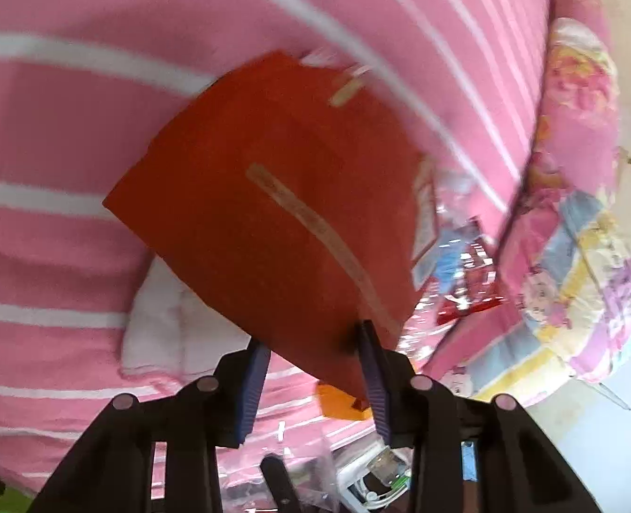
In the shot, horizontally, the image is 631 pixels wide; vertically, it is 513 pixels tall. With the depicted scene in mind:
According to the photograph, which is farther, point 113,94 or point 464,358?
point 464,358

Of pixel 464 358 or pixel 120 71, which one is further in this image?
pixel 464 358

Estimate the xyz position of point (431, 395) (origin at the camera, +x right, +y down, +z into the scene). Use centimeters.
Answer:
(3.2, 3.8, 6.9)

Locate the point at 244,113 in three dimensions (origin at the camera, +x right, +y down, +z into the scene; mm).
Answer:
(-32, -64, 116)

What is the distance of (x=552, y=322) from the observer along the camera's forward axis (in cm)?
37.8

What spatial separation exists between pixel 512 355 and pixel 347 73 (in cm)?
56.3

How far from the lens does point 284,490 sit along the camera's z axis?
167 mm

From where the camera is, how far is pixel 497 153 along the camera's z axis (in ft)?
1.17

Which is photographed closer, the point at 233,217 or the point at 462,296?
the point at 233,217

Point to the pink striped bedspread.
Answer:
(35, 115)

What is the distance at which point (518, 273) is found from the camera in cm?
45.2

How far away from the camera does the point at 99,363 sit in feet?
0.48

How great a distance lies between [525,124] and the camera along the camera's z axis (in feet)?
1.27

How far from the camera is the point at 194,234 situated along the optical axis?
0.10 metres

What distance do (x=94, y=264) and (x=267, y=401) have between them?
23.8cm

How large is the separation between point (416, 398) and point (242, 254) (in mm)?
77

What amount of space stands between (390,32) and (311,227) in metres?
0.18

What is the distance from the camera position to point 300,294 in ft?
0.38
